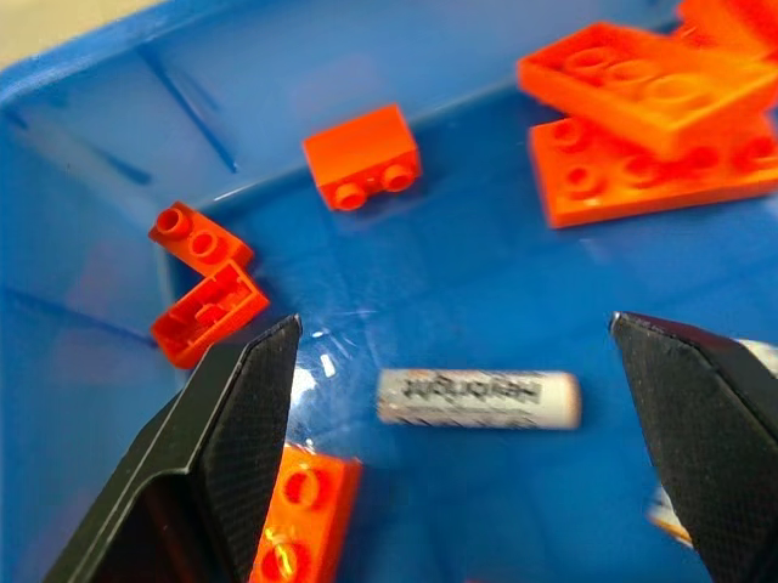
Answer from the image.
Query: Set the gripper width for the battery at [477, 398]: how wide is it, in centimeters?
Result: 1.5 centimeters
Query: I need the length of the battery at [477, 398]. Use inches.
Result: 2.1 inches
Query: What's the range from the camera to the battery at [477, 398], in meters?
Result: 0.127 meters
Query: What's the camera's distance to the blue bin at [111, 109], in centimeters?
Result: 13.1 centimeters
